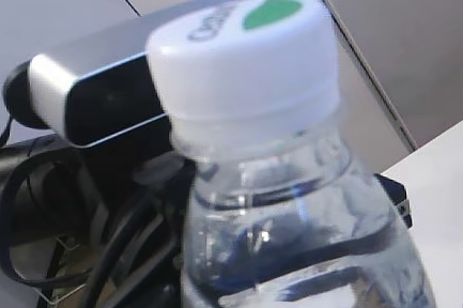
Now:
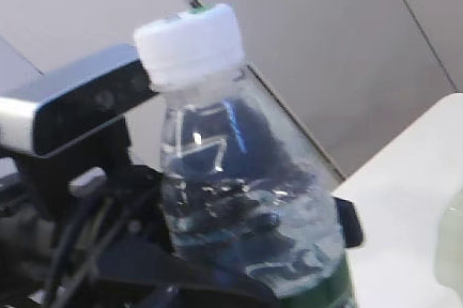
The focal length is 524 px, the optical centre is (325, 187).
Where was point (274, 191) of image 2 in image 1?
moved
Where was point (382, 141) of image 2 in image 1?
[454, 110]
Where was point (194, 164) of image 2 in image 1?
moved
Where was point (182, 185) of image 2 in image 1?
moved
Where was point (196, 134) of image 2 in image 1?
moved
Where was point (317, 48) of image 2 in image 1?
[400, 5]
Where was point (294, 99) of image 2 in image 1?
[369, 58]
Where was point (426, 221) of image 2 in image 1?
out of view
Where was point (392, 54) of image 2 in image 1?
out of view
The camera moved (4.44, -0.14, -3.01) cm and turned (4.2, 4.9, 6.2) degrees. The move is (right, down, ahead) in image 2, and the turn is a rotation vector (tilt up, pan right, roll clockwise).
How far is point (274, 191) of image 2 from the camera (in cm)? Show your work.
Same point in image 1: it moved, so can't triangulate
Depth ≈ 17.8 cm
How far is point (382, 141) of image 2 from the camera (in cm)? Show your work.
Same point in image 1: (454, 110)
Lens distortion: small
Corrected for the turn = (454, 110) rotated by (-4.2, -4.9, -6.2) degrees = (400, 139)
Disparity in x = 400 − 382 = 18 px
Pixels from centre = 400 − 325 = 75 px
Depth = (focal length × move right − pixels from centre × move ahead) / disparity = (524 × 4.44 − 75 × (-3.01)) / 18 = (2326.56 − (-225.75)) / 18 = 2552.31 / 18 = 141.8 cm
